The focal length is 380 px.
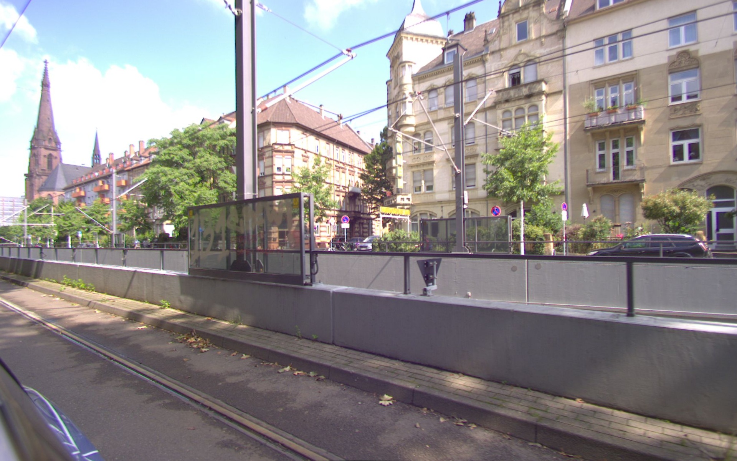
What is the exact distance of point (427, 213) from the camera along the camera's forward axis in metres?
34.3

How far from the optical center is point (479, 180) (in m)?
31.3

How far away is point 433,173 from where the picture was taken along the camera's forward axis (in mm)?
33824

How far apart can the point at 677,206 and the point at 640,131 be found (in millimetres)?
7598

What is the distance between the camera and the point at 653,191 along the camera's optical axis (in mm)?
24172

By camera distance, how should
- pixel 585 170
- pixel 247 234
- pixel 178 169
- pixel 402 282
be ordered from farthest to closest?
1. pixel 178 169
2. pixel 585 170
3. pixel 402 282
4. pixel 247 234

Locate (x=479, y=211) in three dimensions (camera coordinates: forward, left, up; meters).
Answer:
(31.20, -9.53, 1.42)

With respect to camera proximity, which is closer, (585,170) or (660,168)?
(660,168)

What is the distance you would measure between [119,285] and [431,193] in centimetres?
2836

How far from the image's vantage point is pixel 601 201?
26.2 metres

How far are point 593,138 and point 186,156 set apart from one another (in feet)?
140

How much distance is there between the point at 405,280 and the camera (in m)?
13.3

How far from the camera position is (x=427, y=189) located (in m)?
34.9

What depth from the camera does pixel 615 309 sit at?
9419 millimetres

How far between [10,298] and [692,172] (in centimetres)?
3235

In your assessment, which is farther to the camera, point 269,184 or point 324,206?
point 269,184

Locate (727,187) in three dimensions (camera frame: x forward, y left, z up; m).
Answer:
(22.32, -21.29, 2.35)

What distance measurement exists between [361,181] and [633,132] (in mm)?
34832

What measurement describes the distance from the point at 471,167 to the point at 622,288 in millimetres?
23577

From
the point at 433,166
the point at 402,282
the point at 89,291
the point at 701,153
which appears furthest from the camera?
the point at 433,166

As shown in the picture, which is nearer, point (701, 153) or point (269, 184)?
point (701, 153)

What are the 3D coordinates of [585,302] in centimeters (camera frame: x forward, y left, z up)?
(982, -572, -182)

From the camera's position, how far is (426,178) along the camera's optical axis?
34.5 m
